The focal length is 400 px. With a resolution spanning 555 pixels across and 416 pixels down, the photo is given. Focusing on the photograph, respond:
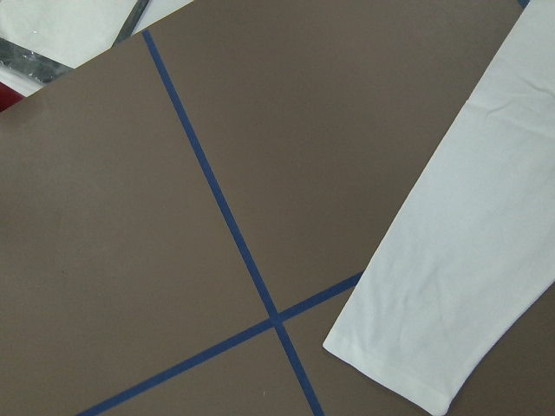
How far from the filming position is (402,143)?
439mm

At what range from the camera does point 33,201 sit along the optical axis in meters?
0.503

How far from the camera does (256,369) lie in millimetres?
421

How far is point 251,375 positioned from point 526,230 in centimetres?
31.6

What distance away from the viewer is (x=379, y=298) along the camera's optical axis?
1.357ft

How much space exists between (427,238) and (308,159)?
15.2 centimetres

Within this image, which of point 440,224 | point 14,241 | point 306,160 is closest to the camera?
point 440,224

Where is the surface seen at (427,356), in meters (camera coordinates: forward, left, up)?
(0.396, -0.147, -0.144)

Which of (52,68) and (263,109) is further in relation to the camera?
(52,68)

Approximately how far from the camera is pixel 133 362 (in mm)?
444

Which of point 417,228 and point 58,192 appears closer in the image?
point 417,228

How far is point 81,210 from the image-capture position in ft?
1.607

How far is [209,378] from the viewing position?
42.8cm

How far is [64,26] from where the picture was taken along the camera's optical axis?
66.8 centimetres

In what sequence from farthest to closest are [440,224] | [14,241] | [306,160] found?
[14,241]
[306,160]
[440,224]

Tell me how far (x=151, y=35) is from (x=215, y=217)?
0.258 meters

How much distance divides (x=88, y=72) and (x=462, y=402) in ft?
1.887

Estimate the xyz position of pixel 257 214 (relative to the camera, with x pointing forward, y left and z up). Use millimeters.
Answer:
(452, 23, -5)

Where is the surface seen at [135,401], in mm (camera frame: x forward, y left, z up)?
(436, 154, -207)

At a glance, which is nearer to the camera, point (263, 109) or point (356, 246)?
point (356, 246)

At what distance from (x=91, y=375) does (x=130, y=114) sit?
1.017 feet

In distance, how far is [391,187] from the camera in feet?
1.419

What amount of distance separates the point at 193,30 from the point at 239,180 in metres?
0.208
